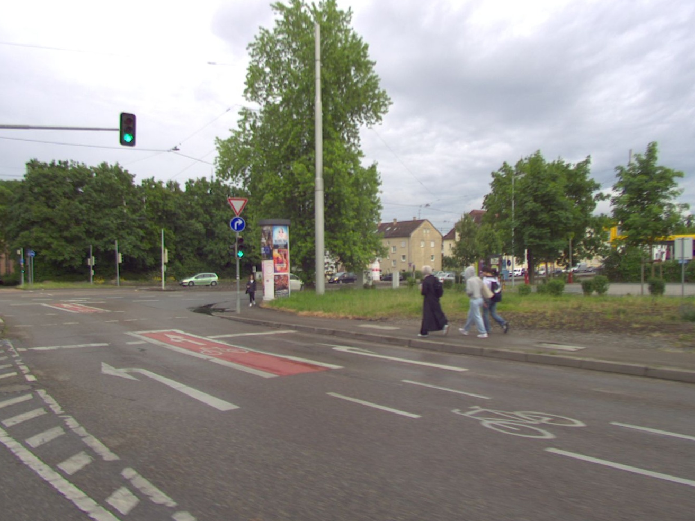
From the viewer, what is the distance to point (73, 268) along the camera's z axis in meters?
55.9

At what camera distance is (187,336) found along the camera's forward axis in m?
14.4

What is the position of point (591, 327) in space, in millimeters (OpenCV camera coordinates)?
(5577, 1504, 12299)

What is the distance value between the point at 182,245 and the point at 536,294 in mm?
54405

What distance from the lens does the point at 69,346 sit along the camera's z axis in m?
12.2

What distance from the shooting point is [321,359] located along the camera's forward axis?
33.8ft

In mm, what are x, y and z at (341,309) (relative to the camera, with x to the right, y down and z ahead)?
(-234, 1729, 18980)

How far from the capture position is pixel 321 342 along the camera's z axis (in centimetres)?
1342

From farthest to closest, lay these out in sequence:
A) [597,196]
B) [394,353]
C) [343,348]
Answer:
[597,196]
[343,348]
[394,353]

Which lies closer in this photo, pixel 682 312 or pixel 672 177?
pixel 682 312

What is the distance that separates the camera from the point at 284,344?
12.7m

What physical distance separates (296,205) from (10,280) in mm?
53334

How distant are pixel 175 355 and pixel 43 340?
4719mm

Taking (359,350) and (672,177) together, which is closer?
(359,350)

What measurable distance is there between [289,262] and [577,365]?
61.0 ft

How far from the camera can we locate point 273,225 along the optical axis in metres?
25.4

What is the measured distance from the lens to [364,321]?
1670 cm

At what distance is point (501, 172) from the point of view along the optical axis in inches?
1939

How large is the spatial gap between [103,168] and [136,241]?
8882 mm

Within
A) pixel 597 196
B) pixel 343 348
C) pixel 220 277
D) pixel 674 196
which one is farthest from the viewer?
pixel 220 277

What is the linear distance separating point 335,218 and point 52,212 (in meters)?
38.6

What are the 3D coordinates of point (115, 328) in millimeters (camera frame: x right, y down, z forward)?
(-7450, 2106, 16559)

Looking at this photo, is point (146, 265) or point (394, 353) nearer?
point (394, 353)
